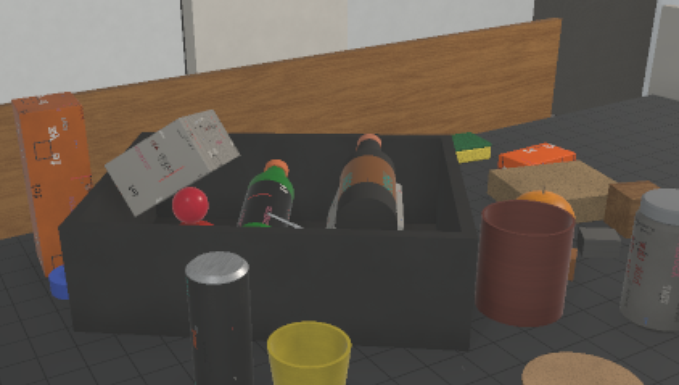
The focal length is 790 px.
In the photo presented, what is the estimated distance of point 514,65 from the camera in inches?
69.09

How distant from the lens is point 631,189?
1.019 m

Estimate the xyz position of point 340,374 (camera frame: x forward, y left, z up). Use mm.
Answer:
(613, 0, -142)

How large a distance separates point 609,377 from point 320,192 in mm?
430

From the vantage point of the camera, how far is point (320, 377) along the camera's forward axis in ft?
1.974

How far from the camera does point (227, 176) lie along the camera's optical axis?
1.025 meters

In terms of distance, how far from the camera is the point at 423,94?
1.645 meters

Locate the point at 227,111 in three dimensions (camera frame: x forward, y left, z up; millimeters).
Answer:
(1411, 203, 146)

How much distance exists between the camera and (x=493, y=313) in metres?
0.825

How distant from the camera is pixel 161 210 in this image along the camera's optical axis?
1048 mm

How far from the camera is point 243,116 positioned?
1.432 meters

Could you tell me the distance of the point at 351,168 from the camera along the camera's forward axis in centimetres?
84.0

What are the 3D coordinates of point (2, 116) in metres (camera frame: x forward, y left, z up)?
(1.193, 0.532, 0.121)
